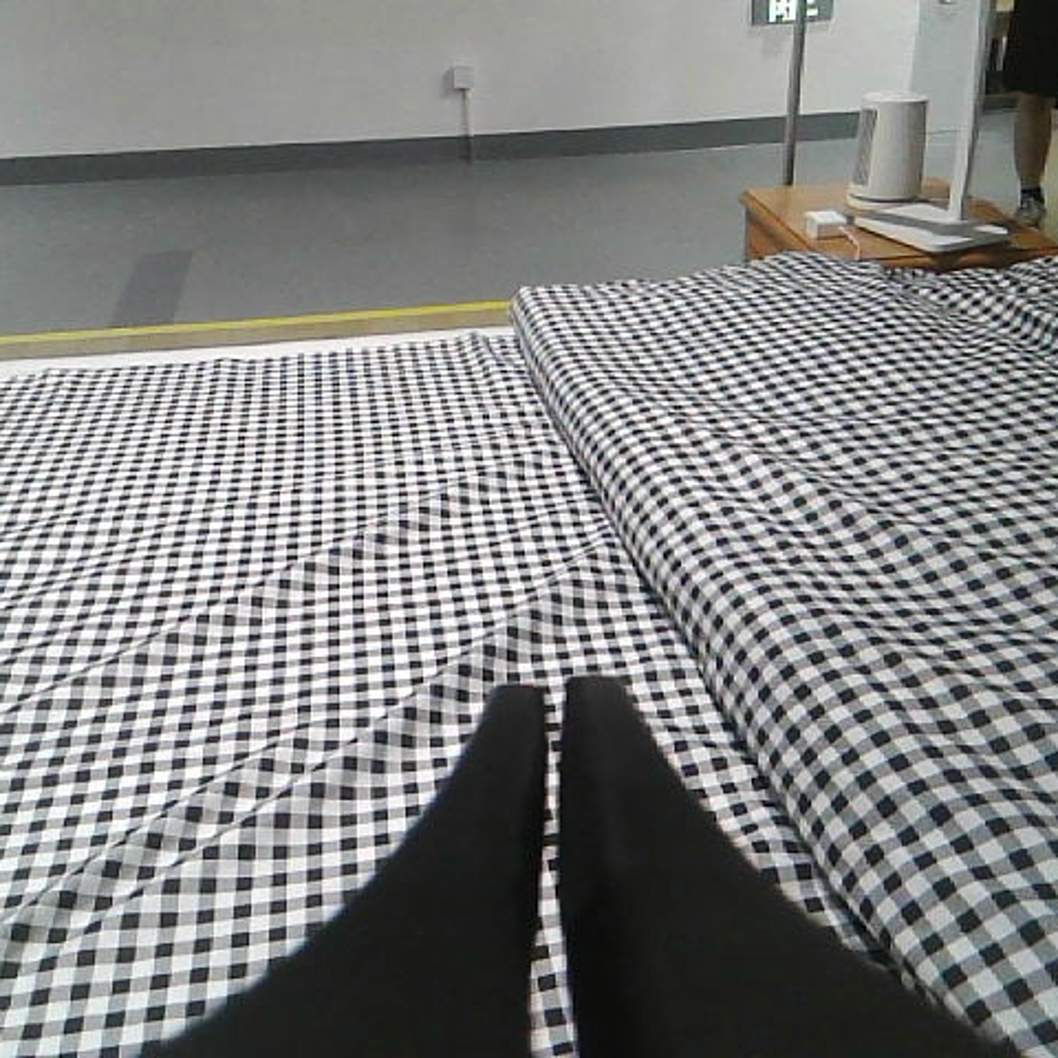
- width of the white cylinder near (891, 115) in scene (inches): 4
